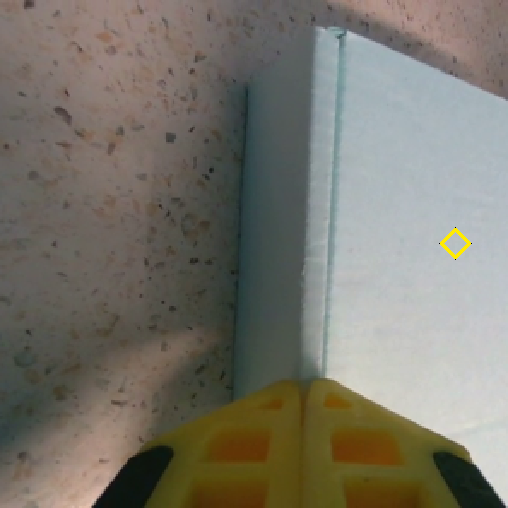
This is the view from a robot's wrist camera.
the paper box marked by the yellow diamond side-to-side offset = Right 2 in.
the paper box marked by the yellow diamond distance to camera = 5 in.
